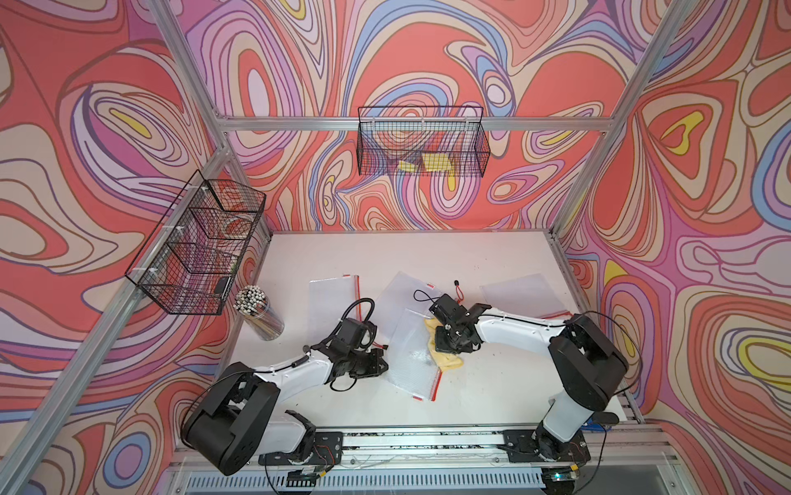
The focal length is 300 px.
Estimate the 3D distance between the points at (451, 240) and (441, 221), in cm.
8.9
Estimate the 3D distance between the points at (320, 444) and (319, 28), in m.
1.037
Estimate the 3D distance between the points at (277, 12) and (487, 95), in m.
0.585
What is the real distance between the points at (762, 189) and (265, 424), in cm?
95.1
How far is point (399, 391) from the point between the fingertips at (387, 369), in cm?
6.8
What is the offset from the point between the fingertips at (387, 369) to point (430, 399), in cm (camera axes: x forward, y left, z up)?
-4.4, -11.8, -6.5
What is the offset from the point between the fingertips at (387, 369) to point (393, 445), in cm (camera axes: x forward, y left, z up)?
-10.3, -1.8, -15.5
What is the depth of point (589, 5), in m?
0.728
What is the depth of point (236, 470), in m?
0.430
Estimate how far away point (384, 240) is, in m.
1.248
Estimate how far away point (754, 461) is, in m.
0.572
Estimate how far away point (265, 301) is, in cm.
83.5
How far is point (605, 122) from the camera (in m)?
0.910
